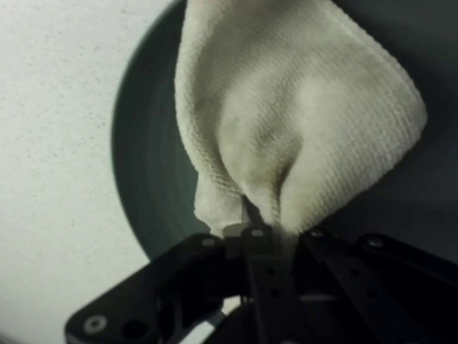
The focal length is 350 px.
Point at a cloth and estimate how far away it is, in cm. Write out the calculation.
Location: (301, 108)
Edge pixels: (176, 118), (425, 113)
Span in pixels = √((425 - 176)² + (118 - 113)²) = 249 px
Physical span ≈ 9.9 cm
Distance from the camera = focal length · physical span / span in pixels = 350 · 9.9 / 249 = 13.9 cm
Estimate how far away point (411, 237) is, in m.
0.186
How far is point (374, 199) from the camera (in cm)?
18.5
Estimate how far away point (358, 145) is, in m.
0.133
